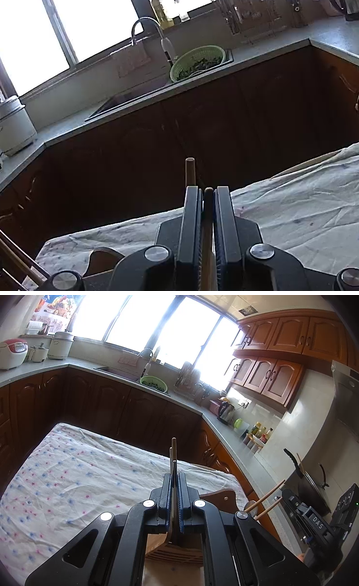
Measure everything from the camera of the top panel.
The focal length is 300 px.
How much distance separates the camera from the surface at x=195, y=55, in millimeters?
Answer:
The surface at x=195, y=55 sits about 1564 mm away.
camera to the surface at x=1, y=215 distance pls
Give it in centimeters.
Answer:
That's 110.7 cm.
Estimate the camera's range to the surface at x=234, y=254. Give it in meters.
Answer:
0.078 m, roughly.
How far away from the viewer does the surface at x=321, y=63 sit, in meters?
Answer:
1.066 m or so.
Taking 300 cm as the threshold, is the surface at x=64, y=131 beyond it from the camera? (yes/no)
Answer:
No
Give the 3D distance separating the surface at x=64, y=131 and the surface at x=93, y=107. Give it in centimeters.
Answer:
About 33.8 cm.
